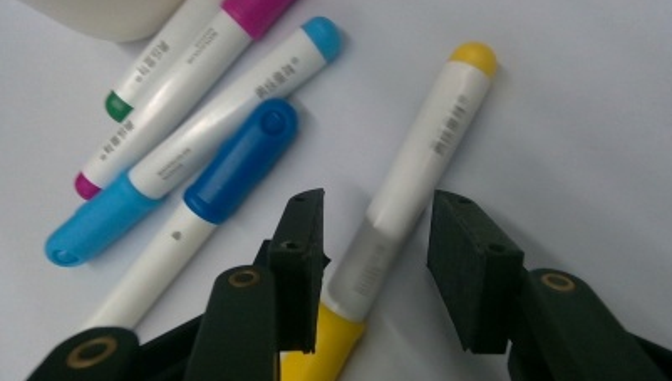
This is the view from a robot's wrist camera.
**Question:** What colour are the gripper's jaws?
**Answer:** Black

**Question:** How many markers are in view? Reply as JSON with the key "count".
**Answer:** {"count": 5}

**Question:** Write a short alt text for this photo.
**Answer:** Gripper reaching for a marker on a pale surface

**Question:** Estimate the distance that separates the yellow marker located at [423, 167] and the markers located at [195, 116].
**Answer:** Just about 0.084 m.

